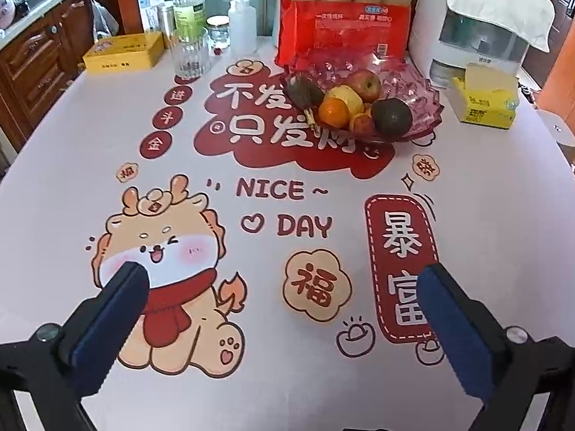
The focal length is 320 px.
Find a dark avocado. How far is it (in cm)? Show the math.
Location: (391, 117)
Edge pixels: (385, 98), (399, 139)
Apparent span = √((399 − 385)² + (139 − 98)²) = 43 px
Actual span ≈ 5.9 cm
Distance from the camera = focal length × actual span ÷ apparent span = 320 × 5.9 ÷ 43 = 43.9 cm
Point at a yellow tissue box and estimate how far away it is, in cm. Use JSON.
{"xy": [486, 101], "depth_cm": 52.1}
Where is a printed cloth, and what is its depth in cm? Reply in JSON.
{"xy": [270, 207], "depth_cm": 41.9}
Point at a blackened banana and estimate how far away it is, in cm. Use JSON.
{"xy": [304, 94], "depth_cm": 42.7}
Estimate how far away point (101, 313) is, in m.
0.071
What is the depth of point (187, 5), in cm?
60.8
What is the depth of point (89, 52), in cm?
62.4
